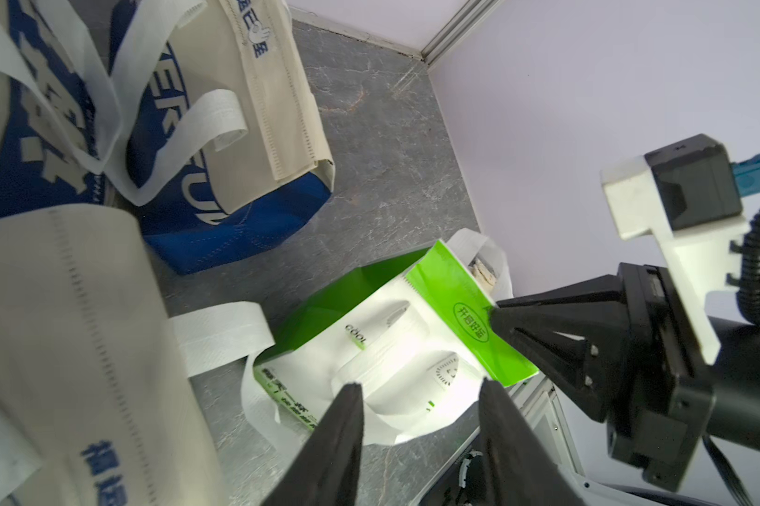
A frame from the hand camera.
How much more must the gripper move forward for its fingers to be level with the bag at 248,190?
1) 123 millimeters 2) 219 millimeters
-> 1
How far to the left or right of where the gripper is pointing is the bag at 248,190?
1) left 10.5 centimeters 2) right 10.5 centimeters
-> 1
